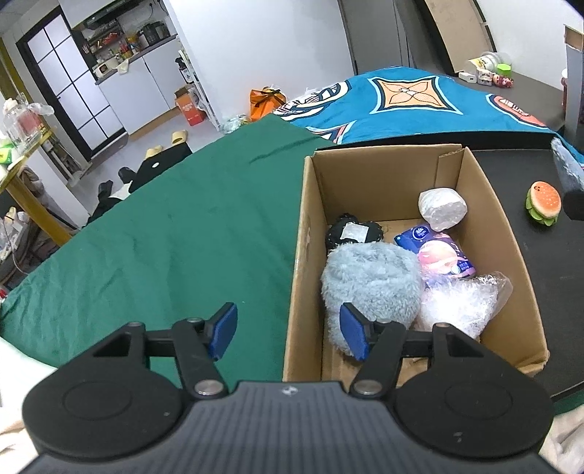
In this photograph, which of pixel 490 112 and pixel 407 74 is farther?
pixel 407 74

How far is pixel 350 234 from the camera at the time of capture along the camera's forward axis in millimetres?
252

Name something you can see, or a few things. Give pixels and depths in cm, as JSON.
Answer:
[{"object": "tissue pack", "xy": [438, 252], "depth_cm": 21.1}, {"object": "box", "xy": [485, 204], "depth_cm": 16.9}, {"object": "fluffy grey-blue plush", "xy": [369, 281], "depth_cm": 16.9}, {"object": "green cloth", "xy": [164, 226], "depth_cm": 42.3}]

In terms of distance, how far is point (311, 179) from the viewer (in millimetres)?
227

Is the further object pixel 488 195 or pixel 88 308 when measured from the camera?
pixel 88 308

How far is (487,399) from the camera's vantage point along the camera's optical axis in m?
0.044

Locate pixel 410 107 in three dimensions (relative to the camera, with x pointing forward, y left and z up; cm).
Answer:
(43.5, -23.1, 25.7)

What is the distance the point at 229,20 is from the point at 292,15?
343 mm

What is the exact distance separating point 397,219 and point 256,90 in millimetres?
1244

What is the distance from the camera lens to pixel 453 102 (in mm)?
409

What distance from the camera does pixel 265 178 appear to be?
16.46 inches

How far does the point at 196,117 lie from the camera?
1.797 metres

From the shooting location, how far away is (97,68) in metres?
1.589

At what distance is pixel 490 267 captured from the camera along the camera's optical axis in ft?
0.543

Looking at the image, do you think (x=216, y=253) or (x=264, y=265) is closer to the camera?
(x=264, y=265)

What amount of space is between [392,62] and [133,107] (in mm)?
2181

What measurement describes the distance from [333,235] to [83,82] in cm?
317.8

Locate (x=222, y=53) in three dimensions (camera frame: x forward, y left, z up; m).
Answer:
(1.153, 0.351, 1.004)
